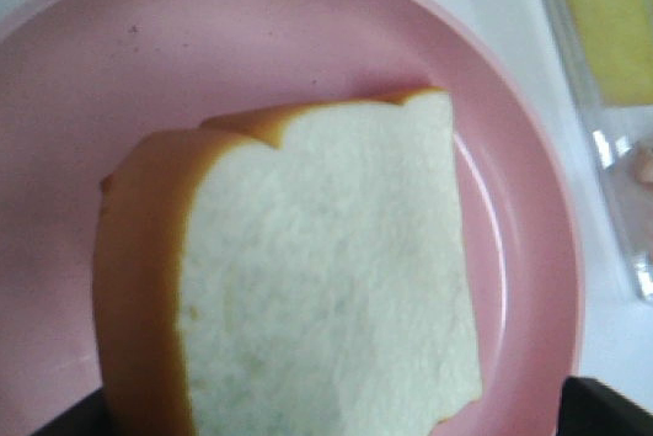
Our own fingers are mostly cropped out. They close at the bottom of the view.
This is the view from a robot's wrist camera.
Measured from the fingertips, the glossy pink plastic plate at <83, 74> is 0.11 metres away.
